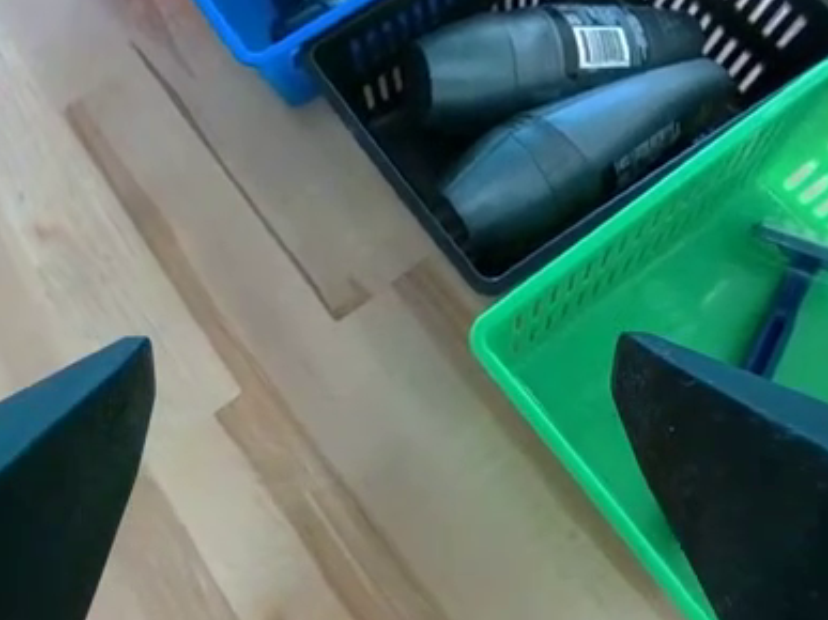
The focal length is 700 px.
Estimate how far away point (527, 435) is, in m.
0.246
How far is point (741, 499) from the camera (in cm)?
8.0
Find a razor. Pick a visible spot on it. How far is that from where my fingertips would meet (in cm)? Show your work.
Where the fingertips would meet: at (403, 376), depth ~ 10.9 cm
Razor: at (801, 291), depth ~ 24.0 cm
Ahead = object depth - fingertip depth = 24.0 - 10.9 = 13.1 cm
Right of the fingertips ~ 15.1 cm
Down from the fingertips ~ -0.7 cm
Total distance = sqrt(ahead**2 + right**2 + down**2) = sqrt(13.1**2 + 15.1**2 + (-0.7)**2) = 20.0 cm
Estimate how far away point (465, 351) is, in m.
0.258
